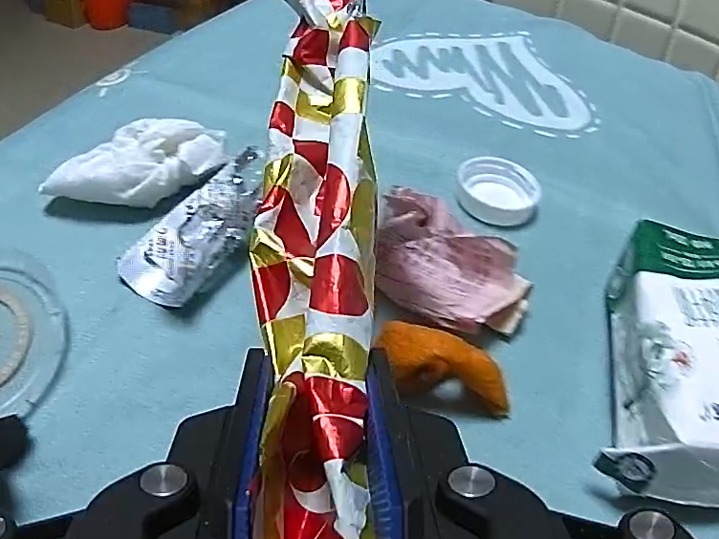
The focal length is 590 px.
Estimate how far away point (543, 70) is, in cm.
39.0
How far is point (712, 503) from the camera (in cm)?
14.6
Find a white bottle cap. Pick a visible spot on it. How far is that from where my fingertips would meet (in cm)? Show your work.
Where the fingertips would meet: pixel (320, 394), depth ≈ 12.9 cm
White bottle cap: pixel (499, 190), depth ≈ 26.8 cm
Forward = object depth − fingertip depth = 26.8 − 12.9 = 13.9 cm
Right of the fingertips ≈ 8.5 cm
Down from the fingertips ≈ -5.6 cm
Straight-line distance = √(forward² + right² + down²) = √(13.9² + 8.5² + (-5.6)²) = 17.2 cm
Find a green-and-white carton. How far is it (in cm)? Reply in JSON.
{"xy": [690, 364], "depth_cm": 15.6}
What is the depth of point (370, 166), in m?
0.14
